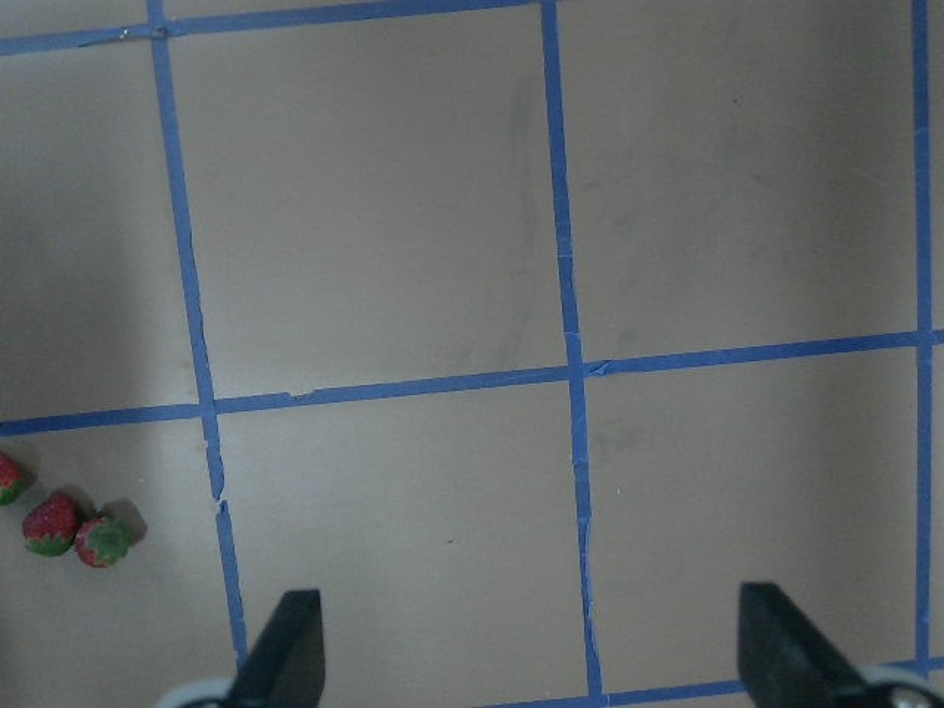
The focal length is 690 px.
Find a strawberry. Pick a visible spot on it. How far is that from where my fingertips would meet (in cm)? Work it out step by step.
Where the fingertips would meet: at (526, 602), depth ~ 16.0 cm
Strawberry: at (50, 527), depth ~ 43.1 cm
Ahead = object depth - fingertip depth = 43.1 - 16.0 = 27.1 cm
Right of the fingertips ~ -28.0 cm
Down from the fingertips ~ 5.1 cm
Distance = sqrt(ahead**2 + right**2 + down**2) = sqrt(27.1**2 + (-28.0)**2 + 5.1**2) = 39.3 cm
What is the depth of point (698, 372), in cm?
45.8
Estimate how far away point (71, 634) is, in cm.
47.0
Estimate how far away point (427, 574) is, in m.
0.47
